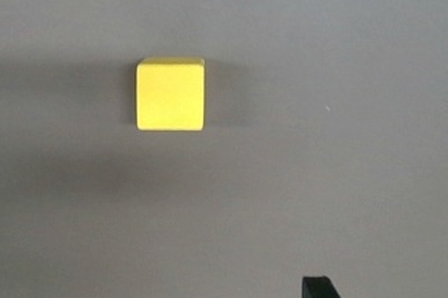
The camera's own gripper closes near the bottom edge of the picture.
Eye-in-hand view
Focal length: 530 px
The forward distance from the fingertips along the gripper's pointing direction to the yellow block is 24.5 centimetres.
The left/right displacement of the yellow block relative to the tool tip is 0.5 centimetres right.
